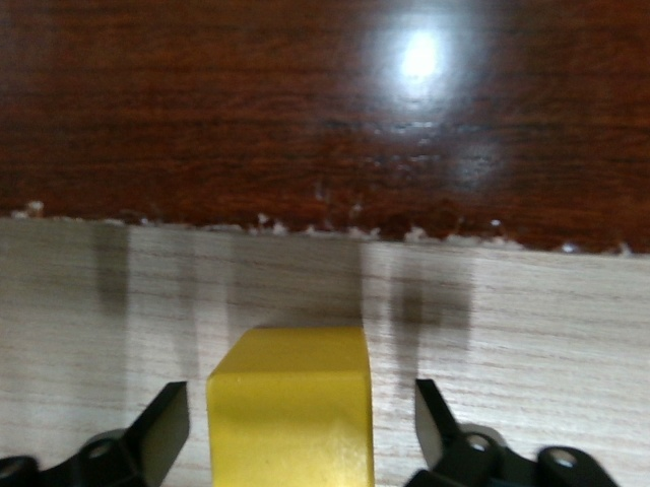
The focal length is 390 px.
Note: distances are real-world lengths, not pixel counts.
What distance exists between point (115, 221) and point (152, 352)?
11.0cm

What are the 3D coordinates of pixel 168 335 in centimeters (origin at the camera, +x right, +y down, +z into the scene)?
(-6.7, 3.8, 16.4)

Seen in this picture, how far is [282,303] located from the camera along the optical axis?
0.161 m

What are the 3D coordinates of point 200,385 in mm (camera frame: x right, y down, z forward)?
(-53, 59, 164)

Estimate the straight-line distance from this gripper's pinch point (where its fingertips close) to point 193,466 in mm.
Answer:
58

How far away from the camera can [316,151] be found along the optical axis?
0.070 meters

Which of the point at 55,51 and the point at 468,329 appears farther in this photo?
the point at 468,329

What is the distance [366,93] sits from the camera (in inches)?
2.71

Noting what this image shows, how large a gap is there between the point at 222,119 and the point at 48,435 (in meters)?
0.176

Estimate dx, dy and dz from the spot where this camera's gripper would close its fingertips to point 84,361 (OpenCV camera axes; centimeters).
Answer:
(-9.2, -1.0, 0.2)

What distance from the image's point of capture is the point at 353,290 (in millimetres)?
160

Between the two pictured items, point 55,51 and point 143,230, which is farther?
point 143,230

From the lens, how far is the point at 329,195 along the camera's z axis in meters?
0.070

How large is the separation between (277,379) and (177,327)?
0.227ft

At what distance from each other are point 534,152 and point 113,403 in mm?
181

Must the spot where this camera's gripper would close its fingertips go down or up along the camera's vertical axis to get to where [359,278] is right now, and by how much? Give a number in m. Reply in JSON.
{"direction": "up", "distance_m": 0.046}

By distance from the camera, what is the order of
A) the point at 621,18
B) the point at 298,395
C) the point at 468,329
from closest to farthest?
the point at 621,18
the point at 298,395
the point at 468,329

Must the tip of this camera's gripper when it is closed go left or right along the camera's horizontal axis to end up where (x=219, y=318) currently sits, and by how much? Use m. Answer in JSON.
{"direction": "left", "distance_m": 0.034}

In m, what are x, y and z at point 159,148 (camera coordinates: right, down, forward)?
(-0.030, -0.018, 0.071)

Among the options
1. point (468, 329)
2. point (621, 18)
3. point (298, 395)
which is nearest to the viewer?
point (621, 18)

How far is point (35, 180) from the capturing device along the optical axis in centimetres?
7.2

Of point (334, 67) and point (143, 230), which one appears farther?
point (143, 230)

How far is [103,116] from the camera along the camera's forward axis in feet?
0.234

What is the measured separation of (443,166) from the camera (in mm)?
69

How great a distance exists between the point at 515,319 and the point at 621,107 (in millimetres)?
108

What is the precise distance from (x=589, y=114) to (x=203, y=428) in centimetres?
17.2

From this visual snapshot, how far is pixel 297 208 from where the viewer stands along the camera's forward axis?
7.0 centimetres
